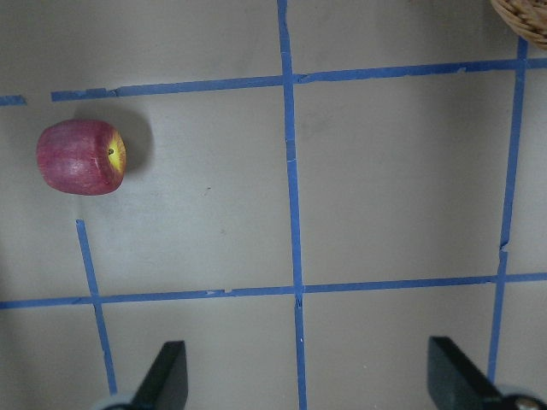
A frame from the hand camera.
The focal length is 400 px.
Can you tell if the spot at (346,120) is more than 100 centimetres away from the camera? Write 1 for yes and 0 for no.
0
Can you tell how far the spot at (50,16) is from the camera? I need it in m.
Approx. 0.394 metres
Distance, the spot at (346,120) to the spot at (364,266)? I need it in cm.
Approx. 16.9 centimetres
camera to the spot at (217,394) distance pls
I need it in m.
Approx. 0.515 metres
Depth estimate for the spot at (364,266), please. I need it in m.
Approx. 0.462 metres
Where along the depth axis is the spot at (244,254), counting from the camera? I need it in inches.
Approx. 18.1 inches
